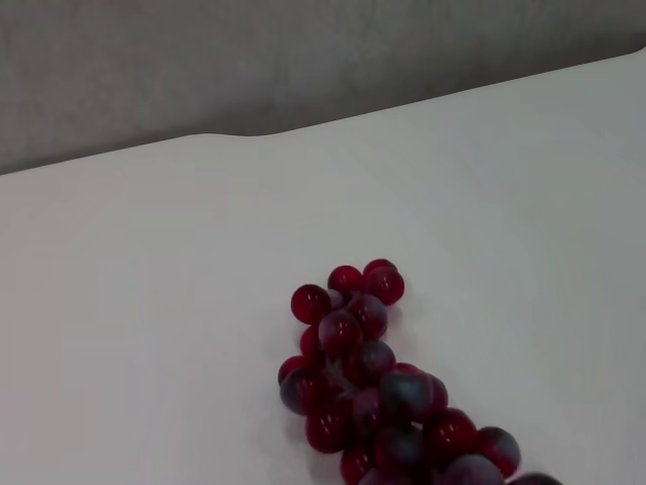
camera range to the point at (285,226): 36.6 cm
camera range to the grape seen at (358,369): 25.0 cm
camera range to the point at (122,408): 27.9 cm
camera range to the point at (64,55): 40.4 cm
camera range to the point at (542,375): 27.5 cm
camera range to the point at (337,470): 24.8 cm
